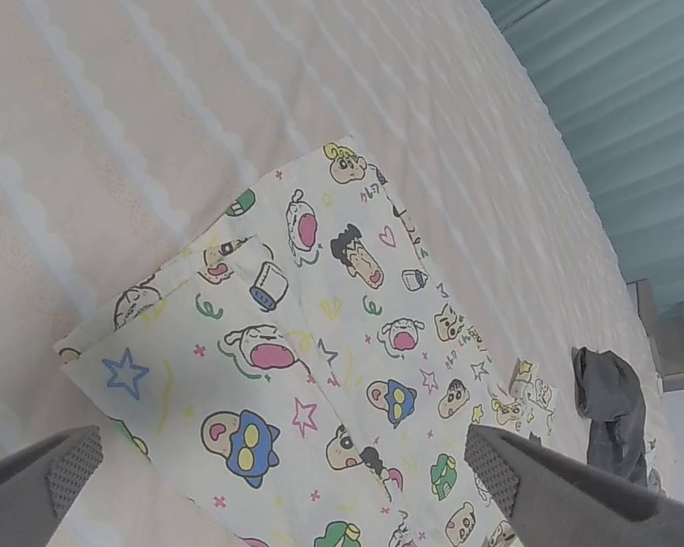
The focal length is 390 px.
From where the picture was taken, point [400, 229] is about 39.6 cm away.
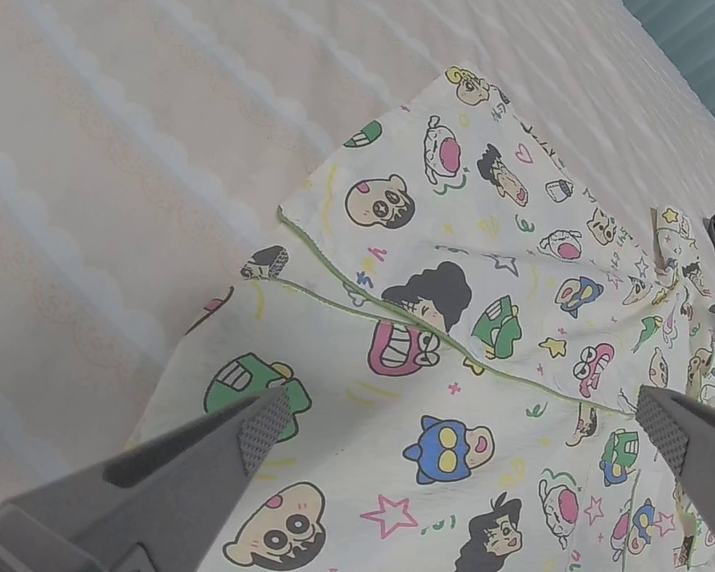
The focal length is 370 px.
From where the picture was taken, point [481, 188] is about 27.8 cm away.
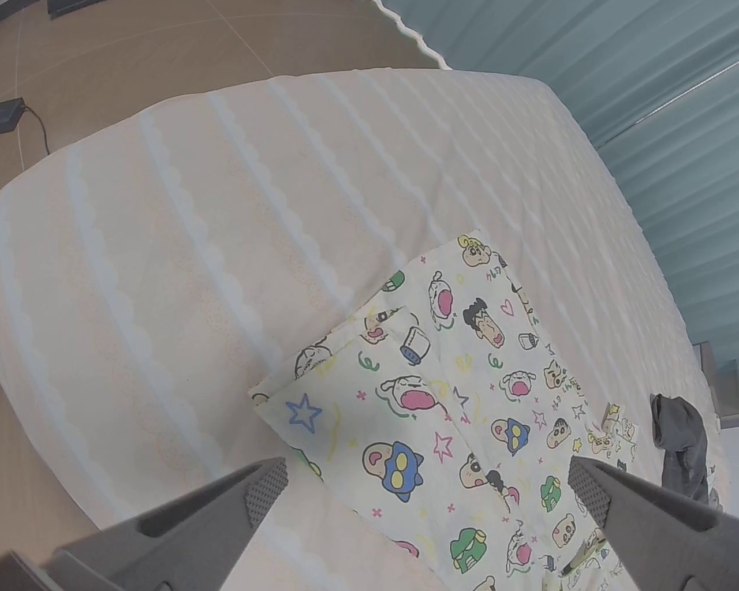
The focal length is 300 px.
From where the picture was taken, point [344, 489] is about 19.7 cm away.
